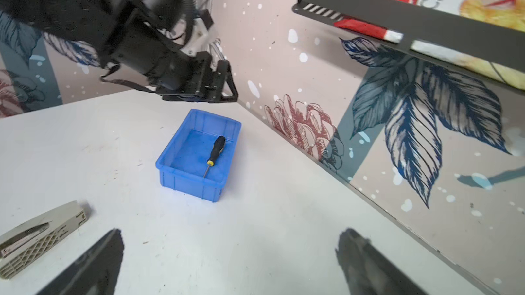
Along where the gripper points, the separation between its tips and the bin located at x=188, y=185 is 25.3cm.
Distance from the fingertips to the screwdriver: 41.1cm.
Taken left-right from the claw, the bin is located 8.4cm to the left.
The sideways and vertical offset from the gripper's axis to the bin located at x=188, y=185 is 8.4cm to the left and 20.8cm down.
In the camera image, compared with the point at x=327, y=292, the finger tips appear higher.
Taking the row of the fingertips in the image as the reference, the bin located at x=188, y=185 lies above it.
